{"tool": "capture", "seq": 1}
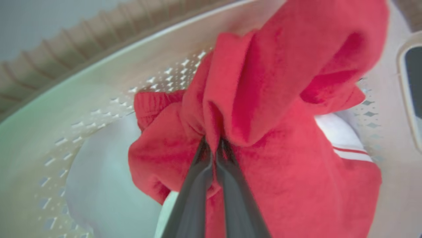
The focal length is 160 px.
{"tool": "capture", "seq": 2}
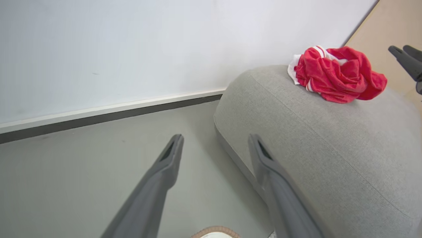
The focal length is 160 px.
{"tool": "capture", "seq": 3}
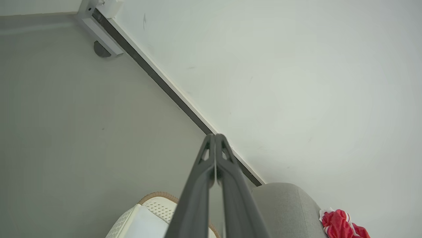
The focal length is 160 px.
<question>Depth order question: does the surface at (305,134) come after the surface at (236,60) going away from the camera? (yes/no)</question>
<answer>yes</answer>
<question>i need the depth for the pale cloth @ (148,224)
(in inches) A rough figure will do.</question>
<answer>16 inches from the camera.</answer>
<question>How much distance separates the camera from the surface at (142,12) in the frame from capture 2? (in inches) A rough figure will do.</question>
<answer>Depth: 16 inches.</answer>
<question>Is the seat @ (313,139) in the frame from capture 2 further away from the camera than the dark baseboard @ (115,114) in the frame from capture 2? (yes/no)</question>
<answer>no</answer>
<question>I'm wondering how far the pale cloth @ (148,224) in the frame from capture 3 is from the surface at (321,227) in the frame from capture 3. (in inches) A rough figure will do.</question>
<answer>Estimated: 24 inches.</answer>
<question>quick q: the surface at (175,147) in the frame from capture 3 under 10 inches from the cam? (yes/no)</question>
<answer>no</answer>
